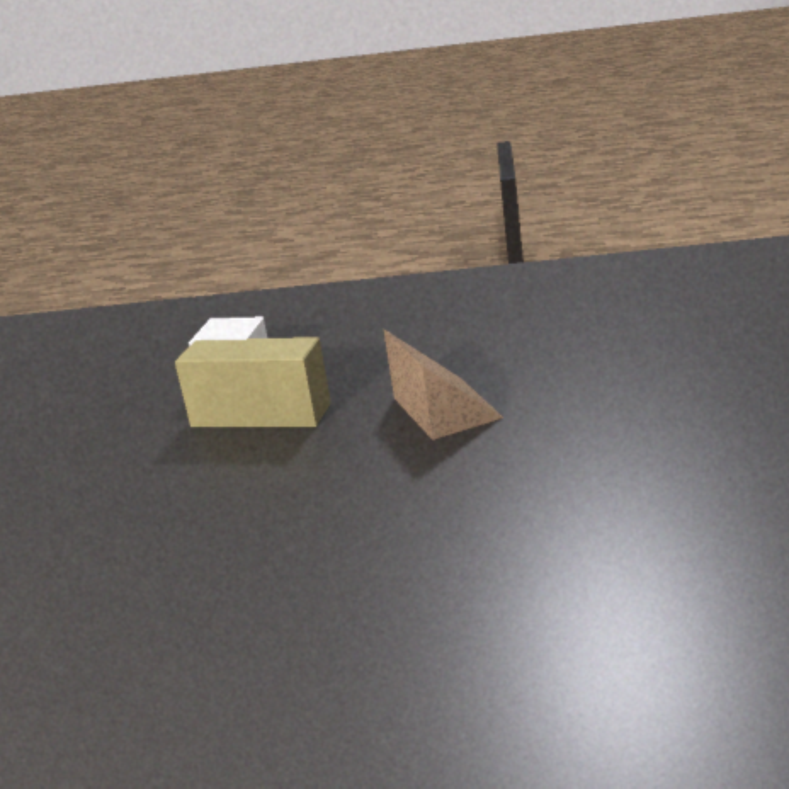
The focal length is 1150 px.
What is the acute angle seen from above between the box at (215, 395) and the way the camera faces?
72°.
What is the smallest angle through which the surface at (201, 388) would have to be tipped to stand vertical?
0°.
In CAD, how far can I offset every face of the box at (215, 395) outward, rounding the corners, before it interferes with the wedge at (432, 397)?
34 mm.
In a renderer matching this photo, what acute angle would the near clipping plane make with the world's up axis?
26°.
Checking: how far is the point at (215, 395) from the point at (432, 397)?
118 mm.
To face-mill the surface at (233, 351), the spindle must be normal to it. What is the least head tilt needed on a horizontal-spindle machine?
89°.
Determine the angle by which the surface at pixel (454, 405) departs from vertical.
0°.
